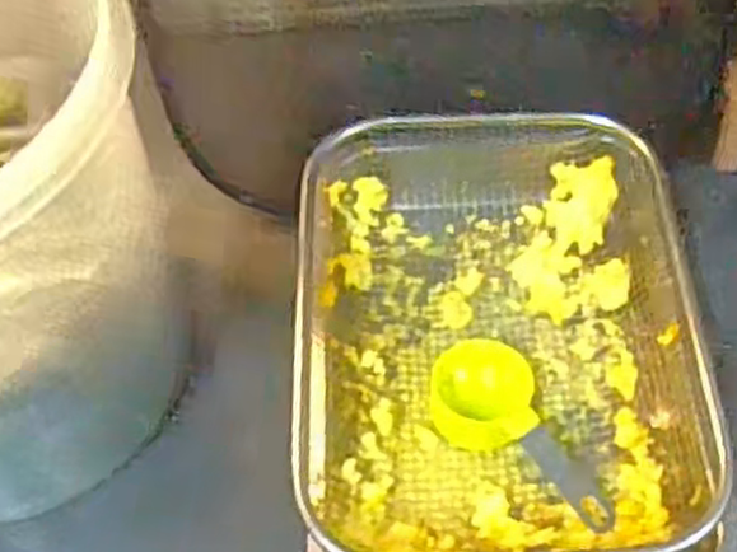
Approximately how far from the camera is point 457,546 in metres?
0.482

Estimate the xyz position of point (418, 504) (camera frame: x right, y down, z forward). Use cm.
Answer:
(2.8, 12.1, 50.9)

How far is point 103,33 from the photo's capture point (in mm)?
419

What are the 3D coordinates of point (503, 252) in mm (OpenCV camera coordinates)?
(88, -14, 616)

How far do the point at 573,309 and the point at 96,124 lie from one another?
29.8 cm

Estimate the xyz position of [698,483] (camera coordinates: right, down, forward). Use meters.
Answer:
(0.169, 0.106, 0.473)

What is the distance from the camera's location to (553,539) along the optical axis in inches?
18.95

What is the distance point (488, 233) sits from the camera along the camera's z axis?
627 mm

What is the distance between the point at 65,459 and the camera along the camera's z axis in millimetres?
537

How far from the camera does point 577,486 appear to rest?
1.671 feet

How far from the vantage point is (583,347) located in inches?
22.21

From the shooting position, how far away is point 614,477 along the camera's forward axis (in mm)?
507

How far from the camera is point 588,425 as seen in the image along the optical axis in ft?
1.748

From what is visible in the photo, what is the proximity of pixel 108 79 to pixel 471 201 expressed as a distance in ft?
0.929
